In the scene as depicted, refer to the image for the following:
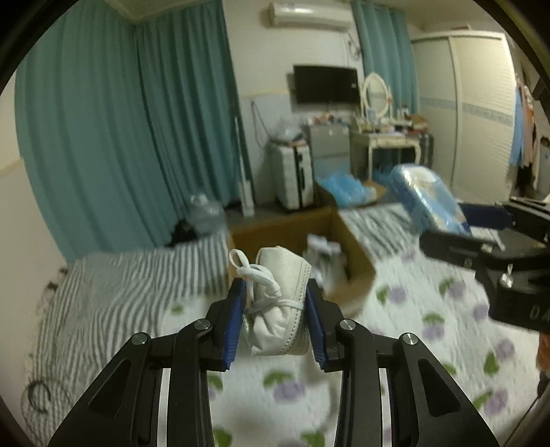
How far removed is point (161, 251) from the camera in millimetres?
571

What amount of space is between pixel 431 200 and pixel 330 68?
225.8 centimetres

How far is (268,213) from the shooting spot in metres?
2.123

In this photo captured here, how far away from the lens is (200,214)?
5.085ft

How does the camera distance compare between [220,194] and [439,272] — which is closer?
[439,272]

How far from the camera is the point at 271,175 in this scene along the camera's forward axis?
2.179 m

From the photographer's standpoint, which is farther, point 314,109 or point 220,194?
point 220,194

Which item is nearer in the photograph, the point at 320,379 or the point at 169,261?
the point at 320,379

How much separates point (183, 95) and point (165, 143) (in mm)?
521

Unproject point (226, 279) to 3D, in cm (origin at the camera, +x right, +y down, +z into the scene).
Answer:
(-10.1, 10.5, 45.1)

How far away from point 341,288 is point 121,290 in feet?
1.588

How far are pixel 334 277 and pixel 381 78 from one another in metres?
2.511

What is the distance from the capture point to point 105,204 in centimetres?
95.8

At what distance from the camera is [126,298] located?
1.234 feet

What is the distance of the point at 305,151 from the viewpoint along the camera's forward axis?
170.3 cm

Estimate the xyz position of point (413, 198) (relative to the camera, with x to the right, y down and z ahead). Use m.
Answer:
(0.099, -0.023, 0.124)

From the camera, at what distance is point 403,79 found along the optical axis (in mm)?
1718

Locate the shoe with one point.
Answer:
(280,306)
